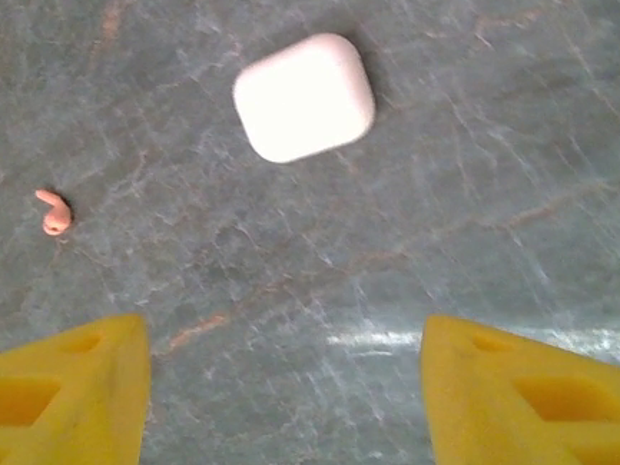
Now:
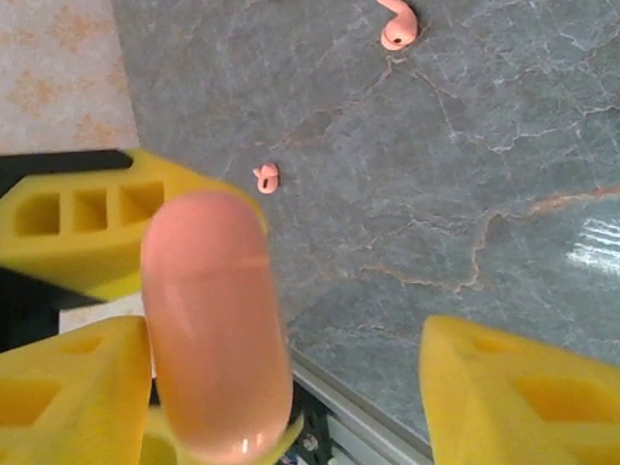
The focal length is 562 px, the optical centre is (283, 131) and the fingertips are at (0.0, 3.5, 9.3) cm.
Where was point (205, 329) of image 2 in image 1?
out of view
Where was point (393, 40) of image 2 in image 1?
[51, 229]
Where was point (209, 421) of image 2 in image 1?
out of view
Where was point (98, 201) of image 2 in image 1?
out of view
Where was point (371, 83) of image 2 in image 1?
[48, 261]
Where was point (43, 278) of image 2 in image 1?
out of view
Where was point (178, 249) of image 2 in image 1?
out of view
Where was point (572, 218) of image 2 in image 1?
[194, 347]
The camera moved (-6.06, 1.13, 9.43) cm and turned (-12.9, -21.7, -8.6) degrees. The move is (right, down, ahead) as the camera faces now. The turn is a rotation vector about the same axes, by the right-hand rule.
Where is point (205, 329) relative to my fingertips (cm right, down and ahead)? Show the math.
Match in image 1: out of view, so can't triangulate
Depth by eye ~ 8.8 cm
Right of the camera = (x - centre x) * depth / focal length = (205 - 283) * 8.8 / 562 = -1.2 cm
Down from the camera = (y - centre y) * depth / focal length = (329 - 131) * 8.8 / 562 = 3.1 cm
Offset = (right, down, depth) - fingertips = (-1.2, 3.1, 8.8) - (0.0, 3.5, 9.3) = (-1.2, -0.4, -0.5) cm
Between the fingers? yes
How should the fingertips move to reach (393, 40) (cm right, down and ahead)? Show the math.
Match in image 1: (51, 229)
Lens distortion: small
Without the rotation = (51, 229) rotated by (12.9, 21.7, 8.6) degrees = (275, 80)
Parallax in x = 275 - 393 = -118 px
Pixels from centre = 275 - 283 = -8 px
Depth = (focal length * move right - pixels from centre * move ahead) / parallax = (562 * (-6.06) - (-8) * 9.43) / (-118) = (-3405.72 - (-75.44)) / (-118) = -3330.28 / (-118) = 28.2 cm
Right of the camera = (x - centre x) * depth / focal length = (393 - 283) * 28.2 / 562 = 5.5 cm
Down from the camera = (y - centre y) * depth / focal length = (40 - 131) * 28.2 / 562 = -4.6 cm
Offset = (right, down, depth) - fingertips = (5.5, -4.6, 28.2) - (0.0, 3.5, 9.3) = (5.5, -8.1, 18.9) cm
Between the fingers? no
